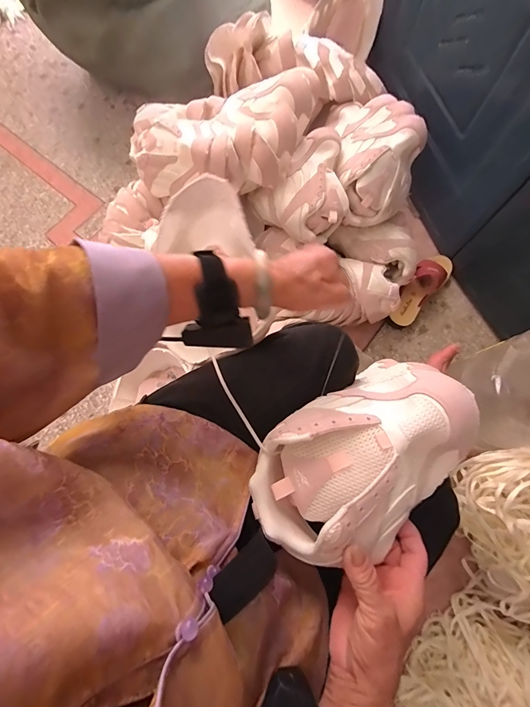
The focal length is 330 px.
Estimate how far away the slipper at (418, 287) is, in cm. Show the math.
Edges: (446, 256), (391, 323)
True span across the line of sight ≈ 21.7 cm
Apparent span = √((446 − 391)² + (323 − 256)²) = 87 px
Distance = focal length × true span ÷ apparent span = 330 × 21.7 ÷ 87 = 82.3 cm
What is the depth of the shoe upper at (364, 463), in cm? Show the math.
Edges: (430, 365), (284, 549)
True span across the line of sight ≈ 22.8 cm
Apparent span = √((430 − 284)² + (549 − 365)²) = 235 px
Distance = focal length × true span ÷ apparent span = 330 × 22.8 ÷ 235 = 32.0 cm
